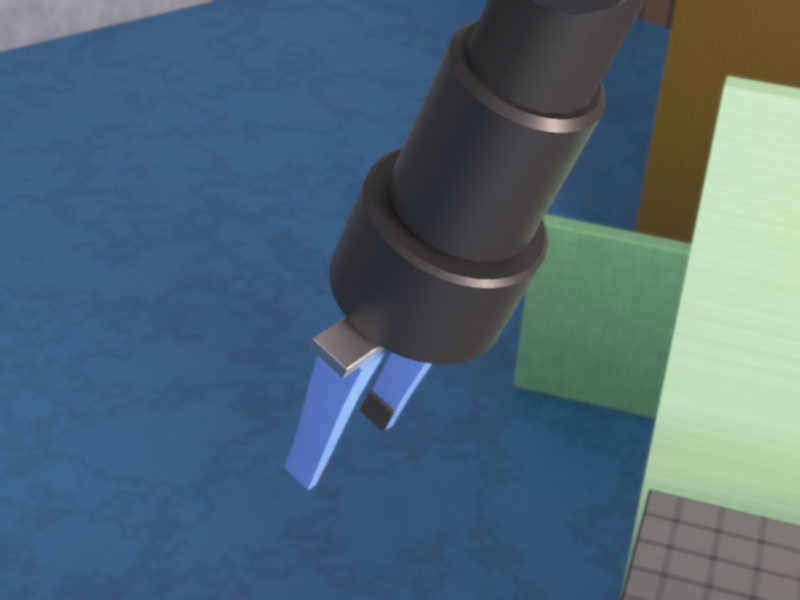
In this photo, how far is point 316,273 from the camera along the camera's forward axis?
8.255ft

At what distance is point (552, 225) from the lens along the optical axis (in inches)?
82.71

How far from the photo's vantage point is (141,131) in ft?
9.692

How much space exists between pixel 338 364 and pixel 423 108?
100 mm

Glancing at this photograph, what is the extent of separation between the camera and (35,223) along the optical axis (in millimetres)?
2596

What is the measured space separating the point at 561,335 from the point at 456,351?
5.468 feet

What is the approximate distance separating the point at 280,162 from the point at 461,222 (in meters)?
2.410

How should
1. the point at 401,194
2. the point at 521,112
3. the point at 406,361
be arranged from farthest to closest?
the point at 406,361, the point at 401,194, the point at 521,112

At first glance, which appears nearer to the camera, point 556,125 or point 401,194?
point 556,125

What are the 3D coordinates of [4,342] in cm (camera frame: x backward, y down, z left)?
(-226.5, 6.7, 62.6)

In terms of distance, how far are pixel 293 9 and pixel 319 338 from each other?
10.464 ft

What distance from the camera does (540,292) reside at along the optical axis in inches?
85.03

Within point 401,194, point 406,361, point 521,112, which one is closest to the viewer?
point 521,112

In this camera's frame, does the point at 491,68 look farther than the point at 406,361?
No

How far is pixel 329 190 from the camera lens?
9.151 ft

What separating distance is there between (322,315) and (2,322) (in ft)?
1.706

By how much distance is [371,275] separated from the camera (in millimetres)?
520

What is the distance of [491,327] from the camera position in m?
0.533

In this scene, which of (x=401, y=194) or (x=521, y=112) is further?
(x=401, y=194)

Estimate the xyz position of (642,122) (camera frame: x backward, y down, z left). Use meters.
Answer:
(-3.175, -0.394, -0.538)

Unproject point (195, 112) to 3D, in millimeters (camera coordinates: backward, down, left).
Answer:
(-3052, -400, 436)

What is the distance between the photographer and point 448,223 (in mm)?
497

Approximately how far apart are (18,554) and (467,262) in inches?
58.31
